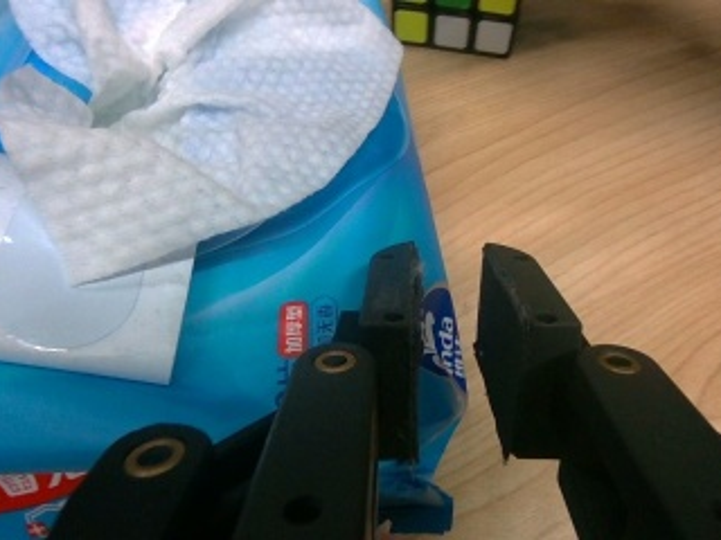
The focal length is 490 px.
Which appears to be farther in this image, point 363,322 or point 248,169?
point 248,169

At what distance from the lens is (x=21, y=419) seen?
0.119 m

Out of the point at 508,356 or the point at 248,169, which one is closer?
the point at 508,356

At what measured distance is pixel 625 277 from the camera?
0.519 ft

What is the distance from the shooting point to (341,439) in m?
0.058

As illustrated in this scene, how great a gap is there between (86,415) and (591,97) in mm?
211

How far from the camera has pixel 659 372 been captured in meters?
0.065

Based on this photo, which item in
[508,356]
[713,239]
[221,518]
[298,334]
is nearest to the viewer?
[221,518]

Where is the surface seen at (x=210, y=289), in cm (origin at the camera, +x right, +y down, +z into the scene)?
(-3.5, 0.5, 11.9)

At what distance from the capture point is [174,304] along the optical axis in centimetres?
11.2

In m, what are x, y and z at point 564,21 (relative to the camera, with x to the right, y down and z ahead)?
(0.099, -0.122, 0.229)

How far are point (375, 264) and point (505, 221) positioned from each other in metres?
0.090

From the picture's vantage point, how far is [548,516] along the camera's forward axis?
0.410 feet

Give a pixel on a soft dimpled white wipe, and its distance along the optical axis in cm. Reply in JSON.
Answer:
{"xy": [208, 124], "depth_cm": 14.8}

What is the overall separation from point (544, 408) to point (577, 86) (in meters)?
0.178

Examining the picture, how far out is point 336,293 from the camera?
118mm

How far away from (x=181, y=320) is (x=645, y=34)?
241 mm

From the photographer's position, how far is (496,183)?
182mm
